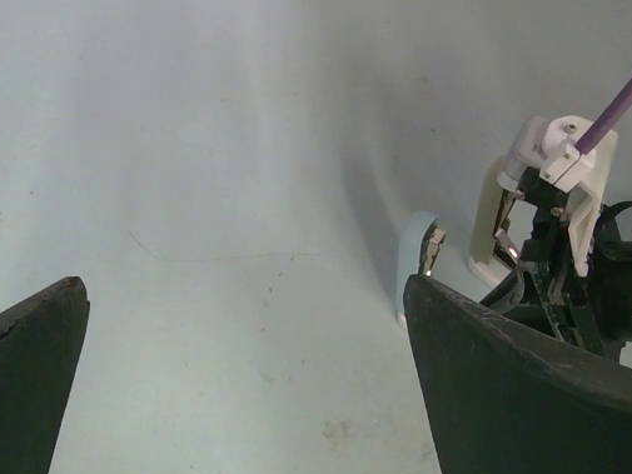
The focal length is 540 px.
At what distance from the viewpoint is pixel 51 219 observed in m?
0.428

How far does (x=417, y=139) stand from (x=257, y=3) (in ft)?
0.797

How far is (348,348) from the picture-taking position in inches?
16.99

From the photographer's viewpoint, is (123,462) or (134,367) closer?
(123,462)

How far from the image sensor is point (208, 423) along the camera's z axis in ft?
1.255

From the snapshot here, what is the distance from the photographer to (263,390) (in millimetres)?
402

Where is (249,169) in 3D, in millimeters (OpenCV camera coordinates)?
(-62, -62, 492)

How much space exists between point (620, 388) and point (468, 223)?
0.449m

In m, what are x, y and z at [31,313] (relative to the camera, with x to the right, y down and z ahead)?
(-0.059, 0.016, 0.107)

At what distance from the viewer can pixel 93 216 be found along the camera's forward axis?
43.6cm

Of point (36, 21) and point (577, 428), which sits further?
point (36, 21)

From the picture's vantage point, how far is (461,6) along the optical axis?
0.668 m

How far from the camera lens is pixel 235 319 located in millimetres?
423

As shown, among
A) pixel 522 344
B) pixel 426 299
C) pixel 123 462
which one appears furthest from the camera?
pixel 123 462

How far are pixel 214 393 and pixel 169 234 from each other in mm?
137

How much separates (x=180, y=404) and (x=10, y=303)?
0.502 feet

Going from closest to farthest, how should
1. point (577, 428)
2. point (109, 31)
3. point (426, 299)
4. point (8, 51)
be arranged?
1. point (577, 428)
2. point (426, 299)
3. point (8, 51)
4. point (109, 31)

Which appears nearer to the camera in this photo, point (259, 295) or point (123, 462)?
point (123, 462)

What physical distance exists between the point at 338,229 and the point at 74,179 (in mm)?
236

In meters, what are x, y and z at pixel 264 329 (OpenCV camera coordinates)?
(-0.041, 0.073, 0.424)

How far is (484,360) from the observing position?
103 mm

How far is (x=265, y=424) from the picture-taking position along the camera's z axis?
39.2 cm

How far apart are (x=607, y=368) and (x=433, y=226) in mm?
286
